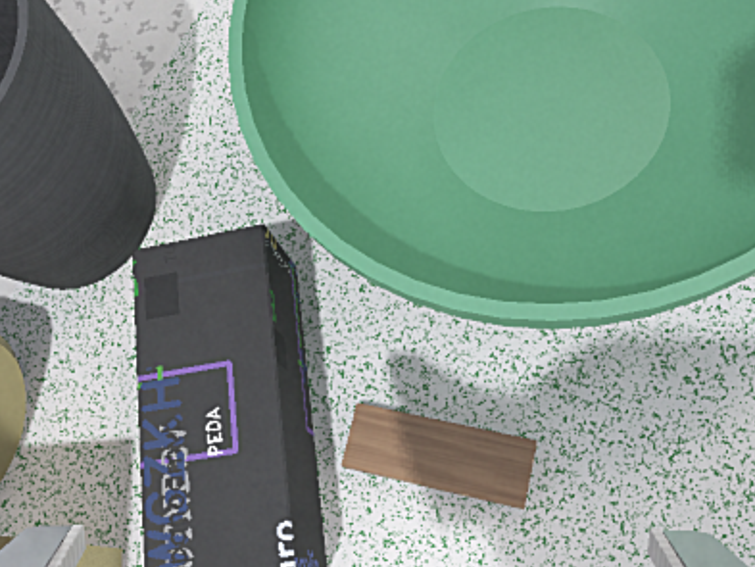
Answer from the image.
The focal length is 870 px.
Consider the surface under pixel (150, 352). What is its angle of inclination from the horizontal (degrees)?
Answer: 0
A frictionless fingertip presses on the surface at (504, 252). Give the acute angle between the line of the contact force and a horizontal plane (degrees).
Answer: 56
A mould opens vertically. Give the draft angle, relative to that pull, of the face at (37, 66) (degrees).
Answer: 0
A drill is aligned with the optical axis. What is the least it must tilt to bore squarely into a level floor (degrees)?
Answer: 22
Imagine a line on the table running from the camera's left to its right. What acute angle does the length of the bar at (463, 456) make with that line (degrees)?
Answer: 14
